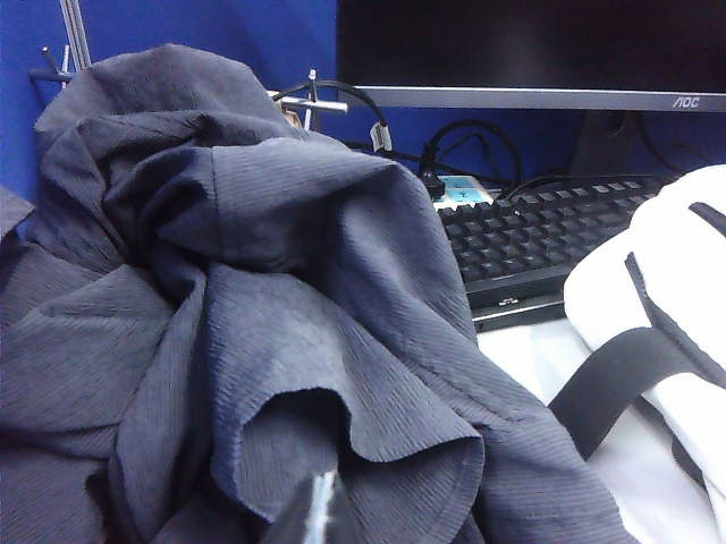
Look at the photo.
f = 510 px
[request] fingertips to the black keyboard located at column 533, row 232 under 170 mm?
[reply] no
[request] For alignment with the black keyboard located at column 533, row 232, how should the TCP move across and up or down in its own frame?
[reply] right 139 mm / down 98 mm
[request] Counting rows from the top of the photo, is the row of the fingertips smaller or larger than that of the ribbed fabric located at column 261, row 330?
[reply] larger
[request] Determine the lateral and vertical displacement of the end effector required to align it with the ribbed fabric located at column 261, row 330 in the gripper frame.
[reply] left 31 mm / down 27 mm
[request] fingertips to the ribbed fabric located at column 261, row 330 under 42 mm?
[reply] no
